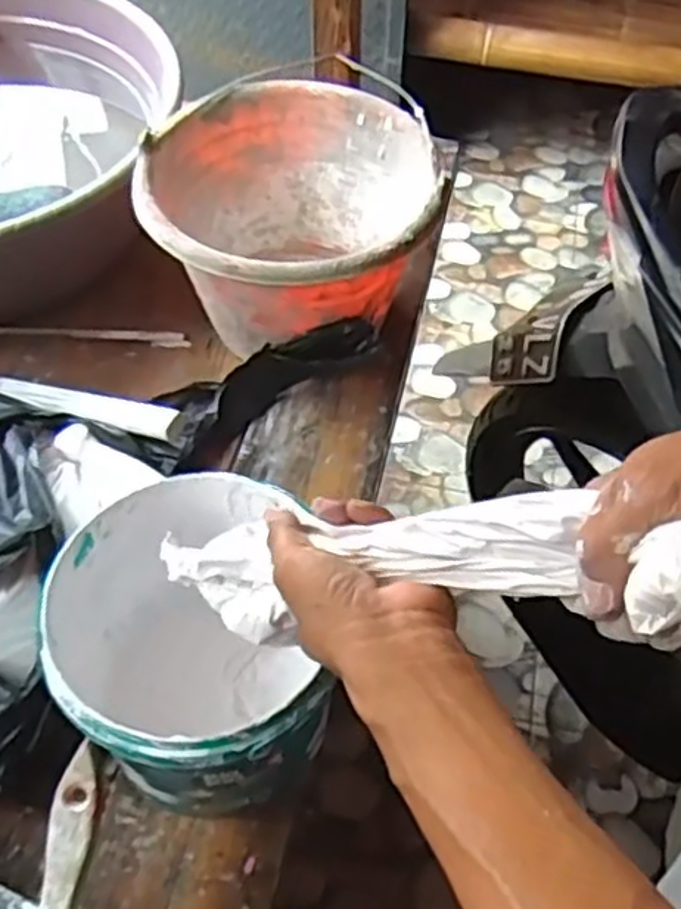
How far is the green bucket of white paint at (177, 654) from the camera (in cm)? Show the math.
Opposite edges: (185, 473), (185, 811)
True size: about 20.6 cm
Apparent size = 811 - 473 = 338 px
Focal length: about 890 px
Depth = focal length * true size / apparent size = 890 * 20.6 / 338 = 54.2 cm
